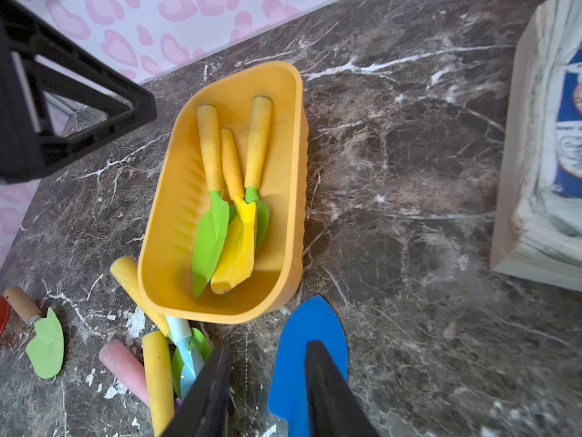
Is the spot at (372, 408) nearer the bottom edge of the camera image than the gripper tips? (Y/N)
Y
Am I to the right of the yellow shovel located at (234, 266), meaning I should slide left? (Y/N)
Y
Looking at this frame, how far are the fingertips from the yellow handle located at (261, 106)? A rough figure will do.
25 centimetres
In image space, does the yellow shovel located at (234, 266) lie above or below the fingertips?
above
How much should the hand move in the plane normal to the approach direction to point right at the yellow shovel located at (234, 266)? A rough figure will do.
left by 3 centimetres, down by 6 centimetres
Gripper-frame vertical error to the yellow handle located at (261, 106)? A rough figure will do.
up by 7 centimetres
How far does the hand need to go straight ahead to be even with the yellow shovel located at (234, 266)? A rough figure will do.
13 centimetres
